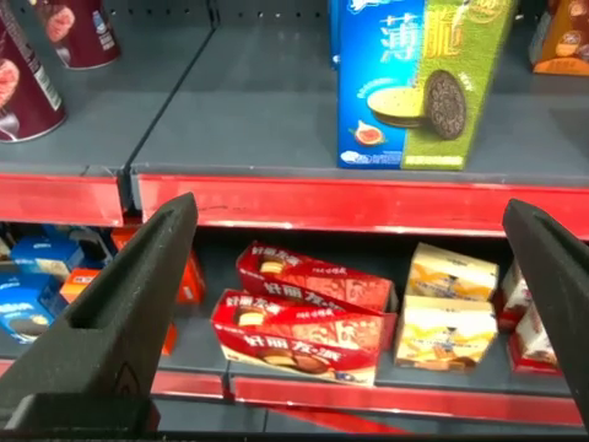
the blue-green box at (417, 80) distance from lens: 0.248 m
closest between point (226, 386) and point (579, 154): point (579, 154)
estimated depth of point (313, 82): 0.406 m
